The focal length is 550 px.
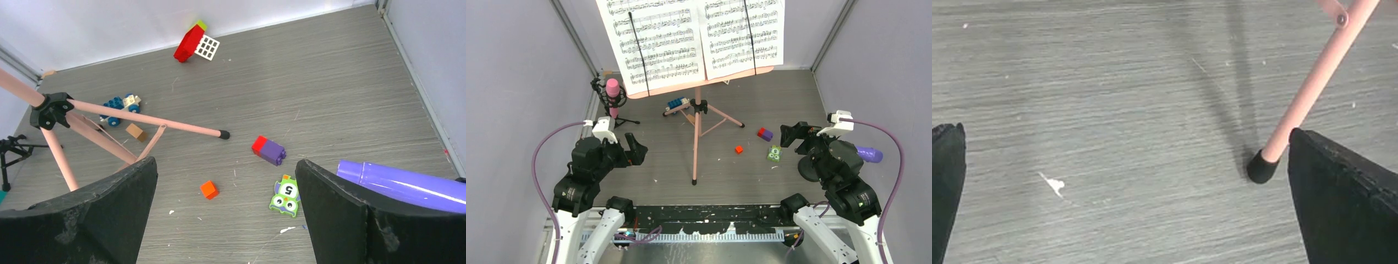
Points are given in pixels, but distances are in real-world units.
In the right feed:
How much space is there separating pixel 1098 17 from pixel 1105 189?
0.128 m

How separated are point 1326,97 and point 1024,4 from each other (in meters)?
0.267

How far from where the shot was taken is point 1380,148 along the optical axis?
50.3 cm

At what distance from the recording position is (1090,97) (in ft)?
1.331

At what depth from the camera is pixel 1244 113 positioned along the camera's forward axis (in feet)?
1.487

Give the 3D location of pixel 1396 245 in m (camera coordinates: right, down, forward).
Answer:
(0.037, 0.018, 0.092)

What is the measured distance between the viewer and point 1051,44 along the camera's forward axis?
0.396 meters

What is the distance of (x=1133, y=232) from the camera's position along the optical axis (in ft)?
1.358

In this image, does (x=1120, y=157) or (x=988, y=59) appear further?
(x=1120, y=157)

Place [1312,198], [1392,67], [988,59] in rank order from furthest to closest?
[1392,67], [988,59], [1312,198]

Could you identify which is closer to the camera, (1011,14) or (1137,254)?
(1011,14)

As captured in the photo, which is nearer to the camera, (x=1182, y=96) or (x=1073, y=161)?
(x=1073, y=161)

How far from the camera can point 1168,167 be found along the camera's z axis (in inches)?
16.79

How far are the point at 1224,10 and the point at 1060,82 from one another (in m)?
0.151

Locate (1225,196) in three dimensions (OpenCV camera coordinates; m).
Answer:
(0.047, 0.049, 0.443)

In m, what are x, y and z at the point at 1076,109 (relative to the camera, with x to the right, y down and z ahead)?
(-0.065, -0.017, 0.401)

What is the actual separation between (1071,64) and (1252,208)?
0.601 feet

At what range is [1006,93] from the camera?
383mm

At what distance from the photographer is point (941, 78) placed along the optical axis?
367 millimetres

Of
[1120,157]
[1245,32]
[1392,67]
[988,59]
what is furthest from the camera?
[1392,67]

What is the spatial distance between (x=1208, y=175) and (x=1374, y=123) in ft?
0.558

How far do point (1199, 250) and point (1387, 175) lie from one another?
336 mm

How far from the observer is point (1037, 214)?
1.273 feet
